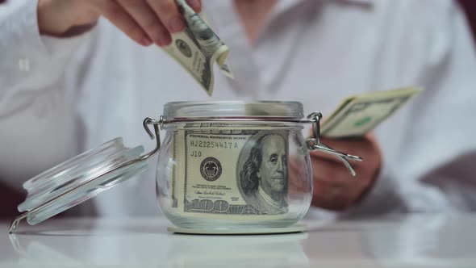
Any idea how far the glass jar seen at (x=201, y=166) is from the point at (x=214, y=110)?
Options: 41 mm | 21 mm | 5 mm | 11 mm
41 mm
Depth to the point at (x=278, y=126), please.
Options: 674 mm | 332 mm
674 mm
i need the depth for the glass jar seen at (x=201, y=166)
Options: 329 mm | 163 mm | 663 mm
663 mm
Work out how far the point at (x=113, y=0) is from the camera's viewpoint.
Options: 766 mm | 272 mm | 457 mm
766 mm
Camera-to-point at (x=214, y=110) range?
Options: 472 mm | 663 mm
663 mm
how far away is the point at (x=233, y=211) from the camera in this shot
Options: 2531 mm | 663 mm | 4945 mm | 1296 mm
663 mm
Tell me how far it is between the point at (x=278, y=126) and the point at (x=113, y=0).
Options: 99 mm | 50 mm | 194 mm
194 mm
